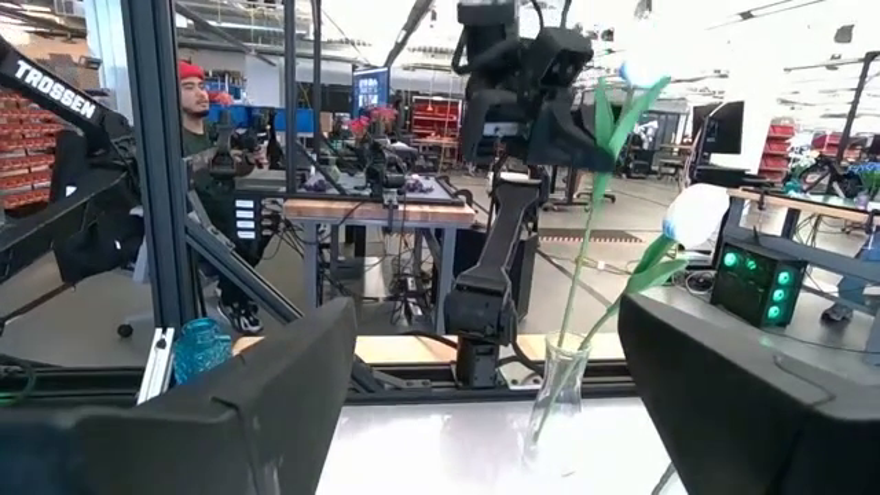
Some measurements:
how far ahead along the gripper direction is the blue textured vase @ x=202, y=345 -> Looking down the gripper's axis, the fingertips are behind the blue textured vase @ x=202, y=345 by 286 millimetres.
How far must I push the gripper forward so the fingertips line up with the stem @ x=600, y=180? -> The along-axis distance from the fingertips to the stem @ x=600, y=180 works out to 301 millimetres.
From this vantage point, how far off is the leaf @ x=655, y=275? -> The depth of the leaf @ x=655, y=275 is 351 millimetres.
In this wrist-cam shot, is the blue textured vase @ x=202, y=345 on the left or the right side of the fingers? -> Measured against the claw, the blue textured vase @ x=202, y=345 lies left.
In this wrist-cam shot, is the leaf @ x=655, y=275 on the left or the right side of the fingers? -> With the gripper as reference, the leaf @ x=655, y=275 sits to the right.
